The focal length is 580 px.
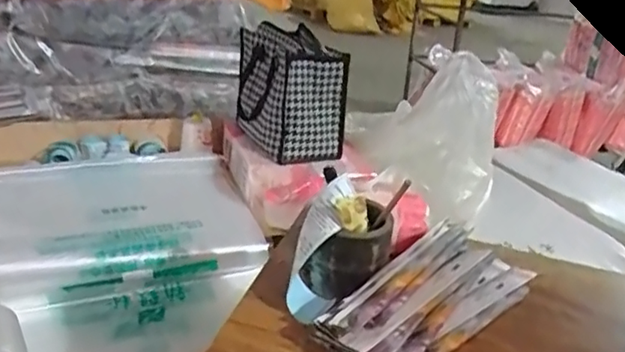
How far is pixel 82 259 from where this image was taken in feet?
3.322

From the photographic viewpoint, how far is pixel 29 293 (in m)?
1.002

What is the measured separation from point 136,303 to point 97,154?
0.409 m

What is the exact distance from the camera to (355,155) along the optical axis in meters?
1.264

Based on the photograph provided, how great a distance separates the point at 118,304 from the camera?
1083 millimetres

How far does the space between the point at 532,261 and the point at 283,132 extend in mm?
608

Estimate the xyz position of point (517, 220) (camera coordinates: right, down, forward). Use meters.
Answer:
(0.544, 0.118, 1.537)

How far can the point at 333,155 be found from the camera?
49.76 inches

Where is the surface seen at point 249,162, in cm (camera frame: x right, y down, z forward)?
(-14.0, -2.9, 127.8)

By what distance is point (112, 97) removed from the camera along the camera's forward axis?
1.879 meters

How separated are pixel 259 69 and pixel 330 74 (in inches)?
6.88

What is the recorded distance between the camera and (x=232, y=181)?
4.353 feet

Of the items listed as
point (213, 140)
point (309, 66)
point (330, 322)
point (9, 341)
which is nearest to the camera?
point (9, 341)

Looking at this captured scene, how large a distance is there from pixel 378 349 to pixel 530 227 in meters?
1.111

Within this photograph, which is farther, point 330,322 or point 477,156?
point 477,156

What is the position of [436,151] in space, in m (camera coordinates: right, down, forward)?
(0.273, -0.054, 1.274)

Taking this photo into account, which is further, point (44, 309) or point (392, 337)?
point (44, 309)

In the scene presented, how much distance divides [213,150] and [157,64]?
0.506 meters

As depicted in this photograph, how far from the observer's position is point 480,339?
2.050ft

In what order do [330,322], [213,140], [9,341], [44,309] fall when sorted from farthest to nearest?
[213,140], [44,309], [330,322], [9,341]

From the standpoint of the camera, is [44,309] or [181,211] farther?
[181,211]

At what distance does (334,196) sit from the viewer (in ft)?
2.120

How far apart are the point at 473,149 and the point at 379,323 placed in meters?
0.831
